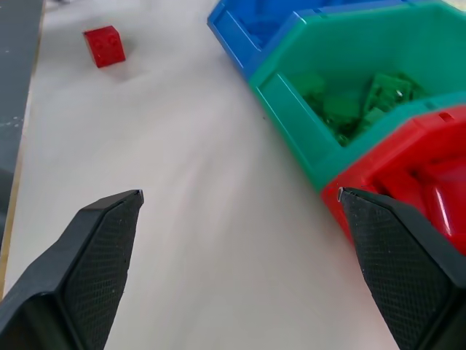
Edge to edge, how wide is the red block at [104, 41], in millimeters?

Probably around 32 millimeters.

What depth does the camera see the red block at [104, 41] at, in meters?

0.293 meters, roughly.

